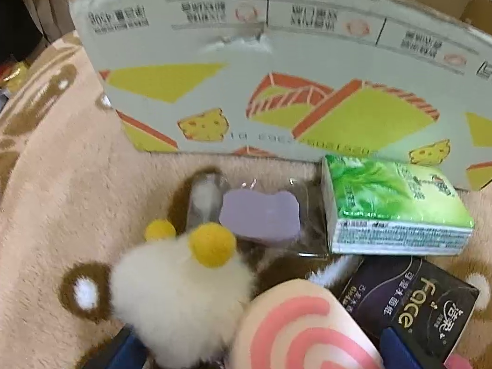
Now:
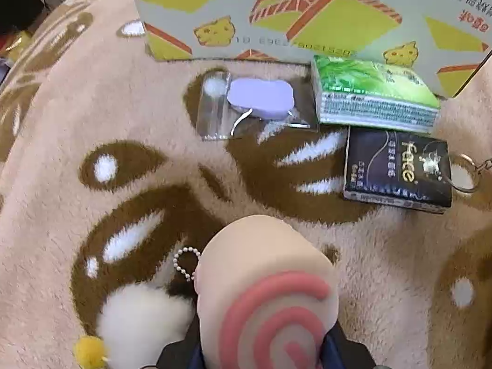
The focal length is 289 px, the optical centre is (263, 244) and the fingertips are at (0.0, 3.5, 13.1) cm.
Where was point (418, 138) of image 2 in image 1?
[442, 274]
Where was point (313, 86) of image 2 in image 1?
[323, 194]
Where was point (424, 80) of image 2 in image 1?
[452, 182]
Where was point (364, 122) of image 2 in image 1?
[385, 250]
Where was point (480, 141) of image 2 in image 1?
out of view
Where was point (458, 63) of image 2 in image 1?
out of view
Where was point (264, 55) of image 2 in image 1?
[264, 152]
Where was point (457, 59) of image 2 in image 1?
out of view
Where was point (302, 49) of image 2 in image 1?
[312, 148]
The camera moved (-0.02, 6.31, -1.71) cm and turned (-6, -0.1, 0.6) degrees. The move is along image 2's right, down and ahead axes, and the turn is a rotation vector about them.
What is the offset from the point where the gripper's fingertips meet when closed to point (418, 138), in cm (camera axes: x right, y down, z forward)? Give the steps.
Match in image 1: (442, 274)
Lens distortion: too large to triangulate
Depth by eye: about 14.4 cm
Right of the camera: about 9.1 cm
Down from the camera: about -6.3 cm
Offset = (right, down, depth) - fingertips = (9.1, -6.3, 14.4) - (0.0, 3.5, 13.1) = (9.1, -9.8, 1.3) cm
Between the fingers? no
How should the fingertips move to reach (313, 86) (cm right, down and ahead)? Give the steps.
Match in image 1: (323, 194)
Lens distortion: too large to triangulate
Depth by eye: about 16.8 cm
Right of the camera: about 3.3 cm
Down from the camera: about -10.4 cm
Offset = (right, down, depth) - fingertips = (3.3, -10.4, 16.8) - (0.0, 3.5, 13.1) = (3.3, -13.9, 3.7) cm
Between the fingers? no
